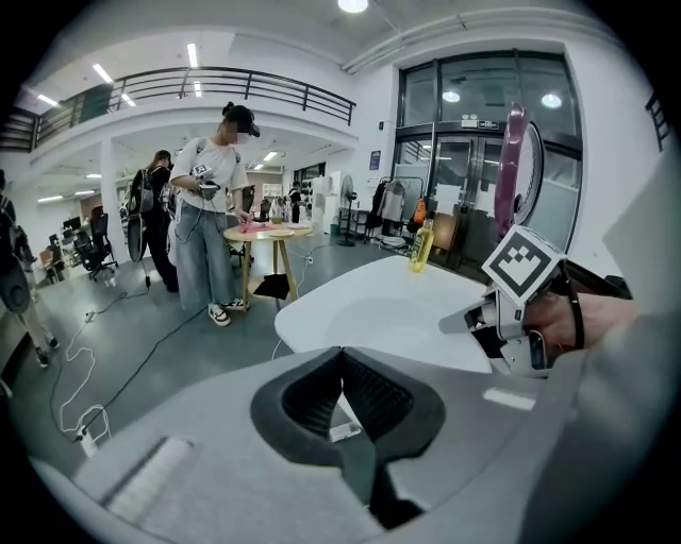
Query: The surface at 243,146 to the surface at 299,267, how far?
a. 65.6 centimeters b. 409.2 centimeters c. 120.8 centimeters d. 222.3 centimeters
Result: b
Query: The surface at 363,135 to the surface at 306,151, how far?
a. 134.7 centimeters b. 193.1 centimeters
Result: b
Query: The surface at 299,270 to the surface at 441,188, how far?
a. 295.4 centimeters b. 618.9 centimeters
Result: a
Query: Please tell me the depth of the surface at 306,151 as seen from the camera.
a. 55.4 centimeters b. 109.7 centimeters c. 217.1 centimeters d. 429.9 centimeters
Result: d
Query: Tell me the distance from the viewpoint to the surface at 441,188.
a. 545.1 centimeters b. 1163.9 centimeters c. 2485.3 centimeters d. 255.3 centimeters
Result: d
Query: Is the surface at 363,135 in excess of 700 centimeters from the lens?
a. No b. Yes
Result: a
